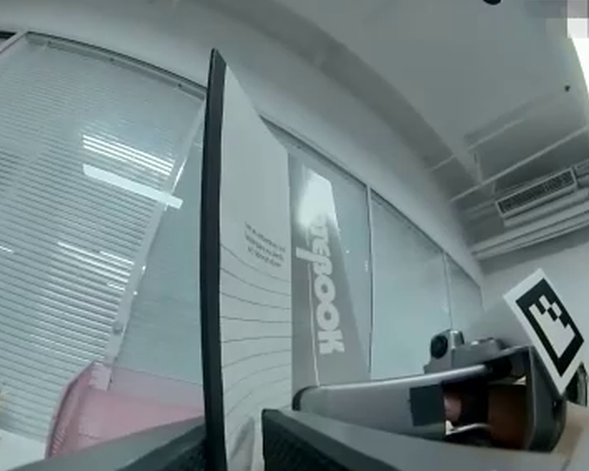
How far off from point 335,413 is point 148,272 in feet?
2.419

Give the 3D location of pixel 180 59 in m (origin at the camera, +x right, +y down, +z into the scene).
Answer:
(-0.562, -0.990, 1.172)

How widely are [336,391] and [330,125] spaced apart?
1.826 m

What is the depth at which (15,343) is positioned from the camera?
36.6 centimetres

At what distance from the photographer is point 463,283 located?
229.0 centimetres

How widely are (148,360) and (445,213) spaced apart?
2.845 metres

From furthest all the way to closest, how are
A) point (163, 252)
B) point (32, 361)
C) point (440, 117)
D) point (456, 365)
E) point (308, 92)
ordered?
point (440, 117) → point (308, 92) → point (163, 252) → point (32, 361) → point (456, 365)

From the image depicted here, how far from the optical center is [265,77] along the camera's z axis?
1532 mm

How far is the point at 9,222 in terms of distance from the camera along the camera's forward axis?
464 mm

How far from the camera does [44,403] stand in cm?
35.3

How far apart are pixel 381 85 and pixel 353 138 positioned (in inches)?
30.78

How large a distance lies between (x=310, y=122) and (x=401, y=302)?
4.034ft

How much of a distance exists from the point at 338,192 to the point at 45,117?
56.10 inches

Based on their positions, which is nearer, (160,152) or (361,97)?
(160,152)

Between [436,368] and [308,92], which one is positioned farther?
[308,92]

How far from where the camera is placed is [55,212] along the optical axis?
1.869 feet

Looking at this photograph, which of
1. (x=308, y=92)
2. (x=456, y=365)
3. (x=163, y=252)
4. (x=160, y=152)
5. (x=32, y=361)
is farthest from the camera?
(x=308, y=92)

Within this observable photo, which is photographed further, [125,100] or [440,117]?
[440,117]

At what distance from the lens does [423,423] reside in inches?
3.95

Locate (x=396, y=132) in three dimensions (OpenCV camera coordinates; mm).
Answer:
(1043, -1047, 2519)

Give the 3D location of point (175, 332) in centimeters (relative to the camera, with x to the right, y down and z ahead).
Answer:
(-35.3, 28.7, 65.6)

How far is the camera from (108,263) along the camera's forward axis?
61.8 centimetres

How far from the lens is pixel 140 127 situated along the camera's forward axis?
2.874 feet
